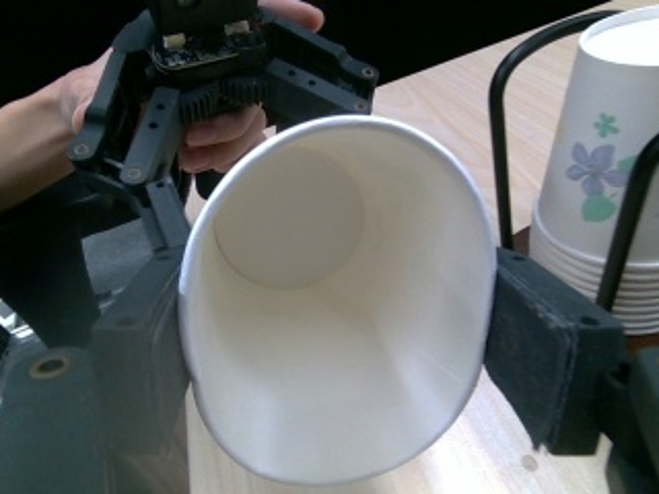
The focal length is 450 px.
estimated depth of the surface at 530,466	19.2cm.
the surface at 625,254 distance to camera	16.7cm.
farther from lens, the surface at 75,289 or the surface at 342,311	The surface at 75,289.
